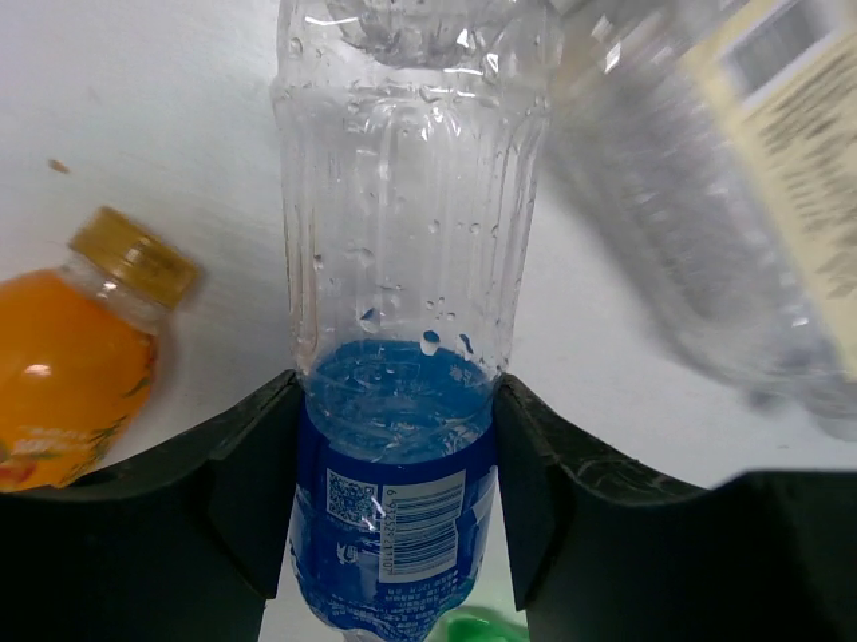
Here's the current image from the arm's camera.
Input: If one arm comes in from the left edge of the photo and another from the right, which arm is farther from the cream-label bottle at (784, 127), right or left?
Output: Left
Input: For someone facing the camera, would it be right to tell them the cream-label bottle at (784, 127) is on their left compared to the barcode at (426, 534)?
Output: Yes
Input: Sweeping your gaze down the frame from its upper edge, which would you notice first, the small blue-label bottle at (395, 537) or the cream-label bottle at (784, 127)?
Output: The cream-label bottle
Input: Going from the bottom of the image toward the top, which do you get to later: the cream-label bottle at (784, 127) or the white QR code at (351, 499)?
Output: The cream-label bottle
